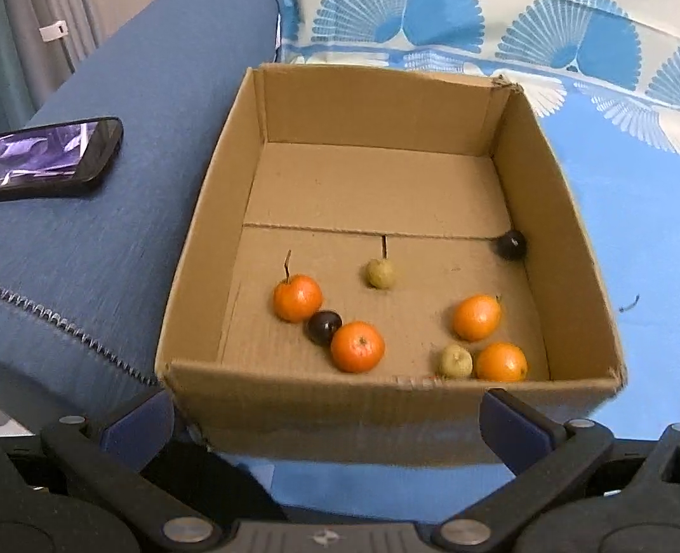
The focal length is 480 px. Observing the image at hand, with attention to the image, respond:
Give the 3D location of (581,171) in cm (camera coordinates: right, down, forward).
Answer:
(31.4, -13.6, 54.6)

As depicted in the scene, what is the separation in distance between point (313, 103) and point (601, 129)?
1.429 feet

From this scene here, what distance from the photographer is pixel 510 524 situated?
61mm

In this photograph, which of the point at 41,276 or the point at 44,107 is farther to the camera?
the point at 44,107

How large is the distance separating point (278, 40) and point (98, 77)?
1.099 feet

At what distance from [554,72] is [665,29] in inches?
9.20

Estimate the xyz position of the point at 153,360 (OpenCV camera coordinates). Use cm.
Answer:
(-12.7, 5.7, 30.2)

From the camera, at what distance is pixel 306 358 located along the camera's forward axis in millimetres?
357

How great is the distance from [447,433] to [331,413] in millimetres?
79

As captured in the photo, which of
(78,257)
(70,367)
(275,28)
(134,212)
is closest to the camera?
(70,367)

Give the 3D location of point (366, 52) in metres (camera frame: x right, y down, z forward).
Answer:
(0.043, -0.353, 0.687)

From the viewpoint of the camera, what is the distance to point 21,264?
0.816 ft

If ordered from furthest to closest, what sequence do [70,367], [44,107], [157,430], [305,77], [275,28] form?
[275,28] → [305,77] → [44,107] → [70,367] → [157,430]

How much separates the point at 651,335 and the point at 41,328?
0.517 metres

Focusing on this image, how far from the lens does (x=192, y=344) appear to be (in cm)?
29.8

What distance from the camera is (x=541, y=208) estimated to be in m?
0.383

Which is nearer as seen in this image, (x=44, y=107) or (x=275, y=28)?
(x=44, y=107)

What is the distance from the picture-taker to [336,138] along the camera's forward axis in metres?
0.510

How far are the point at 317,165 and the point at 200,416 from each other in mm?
301

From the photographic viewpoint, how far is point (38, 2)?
0.583 metres

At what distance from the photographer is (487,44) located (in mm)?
655

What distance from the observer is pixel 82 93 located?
0.367 meters

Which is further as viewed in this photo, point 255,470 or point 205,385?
point 255,470
